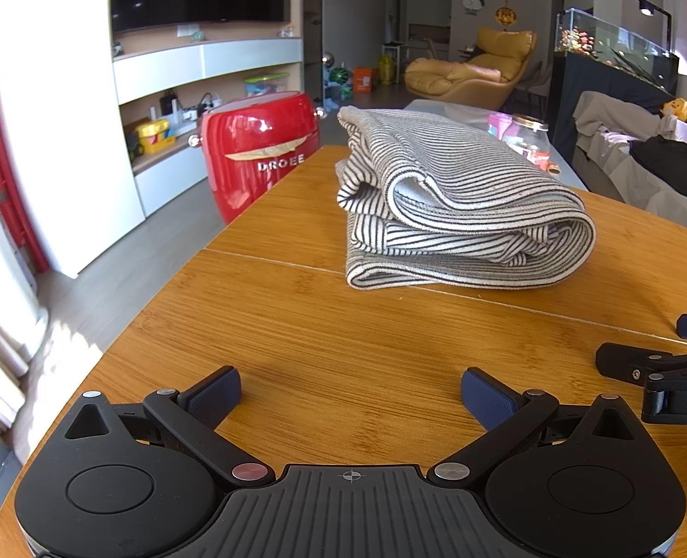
> i need the depth for the grey-and-black striped garment seen at (459,202)
Measure in mm. Just the number.
179
> How much distance lies between the red barrel-shaped stool seen at (262,146) and the wooden table seen at (304,316), point to point (mm)? Just the number.
520
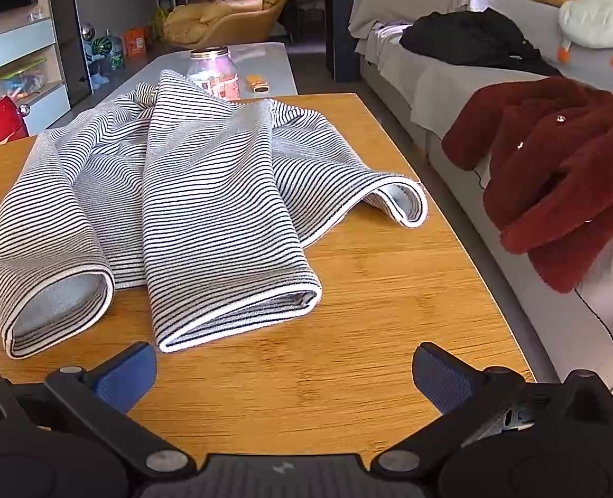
> i need the depth for pixel (264,327)
Measure in mm. Just the number.
205
> How much distance lies between pixel (392,416) and the dark red fuzzy coat seen at (584,179), point to point (mm)? Just the number.
502
